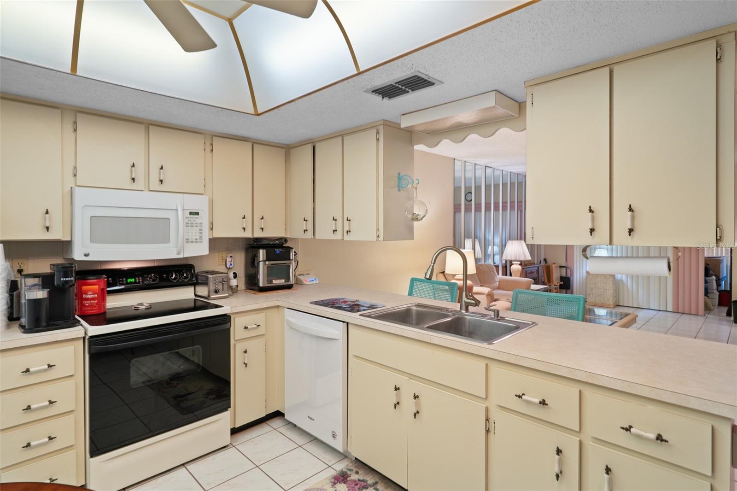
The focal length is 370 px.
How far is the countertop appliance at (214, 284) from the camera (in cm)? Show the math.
Edges: (194, 287), (229, 287)
Real size ≈ 26.5 cm
Size in the image = 229 − 194 = 35 px
Distance from the camera = focal length × real size ÷ size in the image = 370 × 26.5 ÷ 35 = 280.1 cm
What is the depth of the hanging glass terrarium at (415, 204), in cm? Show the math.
Edges: (404, 173), (419, 221)
Real size ≈ 32.7 cm
Size in the image = √((419 − 404)² + (221 − 173)²) = 50 px
Distance from the camera = focal length × real size ÷ size in the image = 370 × 32.7 ÷ 50 = 242.0 cm
